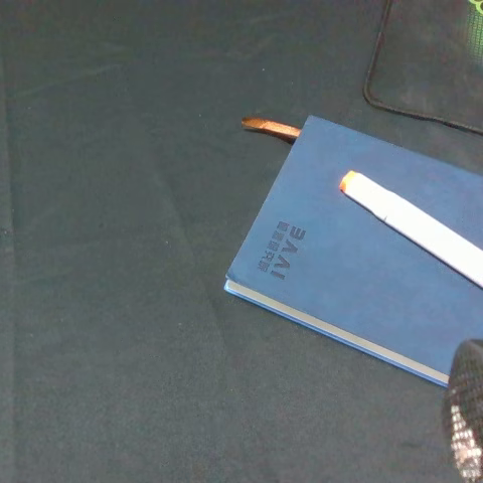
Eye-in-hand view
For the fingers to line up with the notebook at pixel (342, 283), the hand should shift 106 millimeters to the right.
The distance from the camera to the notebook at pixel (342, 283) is 375 millimeters.
